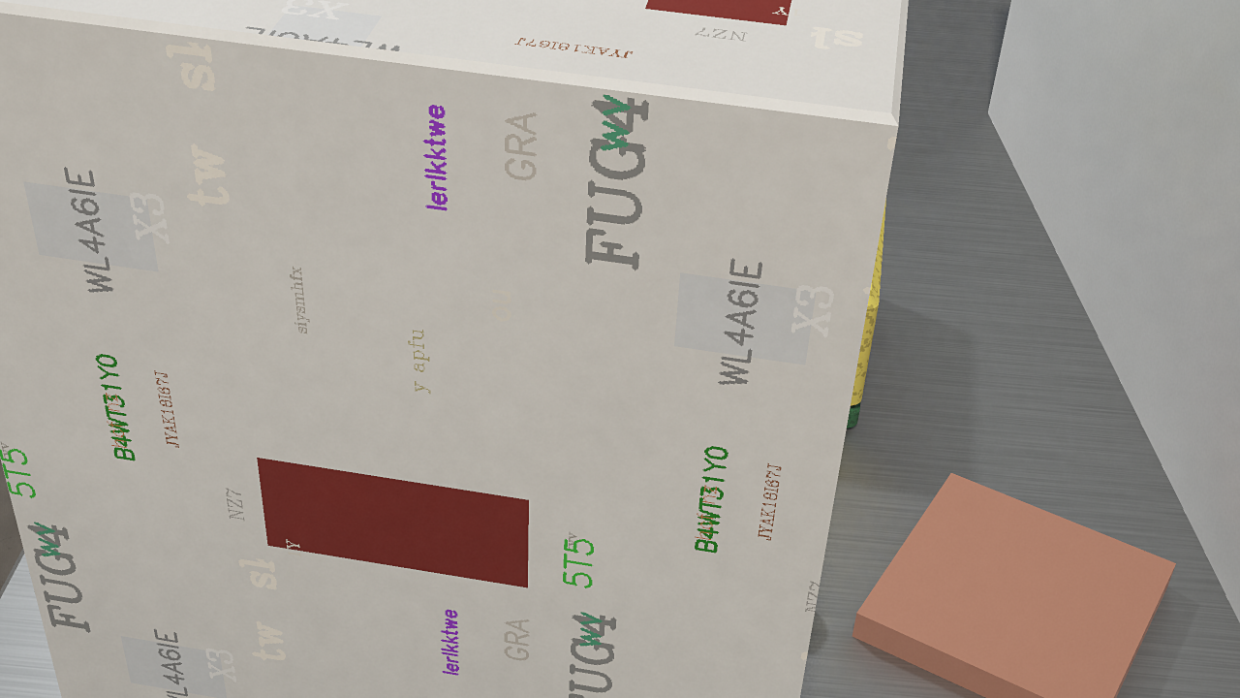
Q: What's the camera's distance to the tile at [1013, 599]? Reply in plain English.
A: The camera sees the tile at [1013, 599] at a depth of 0.33 m.
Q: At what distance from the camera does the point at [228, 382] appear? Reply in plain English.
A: The estimated depth of the point at [228, 382] from the camera is 0.18 m.
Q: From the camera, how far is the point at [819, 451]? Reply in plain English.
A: The point at [819, 451] appears at a camera distance of 0.17 m.
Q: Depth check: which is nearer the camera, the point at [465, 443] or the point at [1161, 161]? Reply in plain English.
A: Of the two, the point at [465, 443] and the point at [1161, 161], the one nearest the camera is the point at [465, 443].
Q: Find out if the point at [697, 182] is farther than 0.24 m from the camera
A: Nope
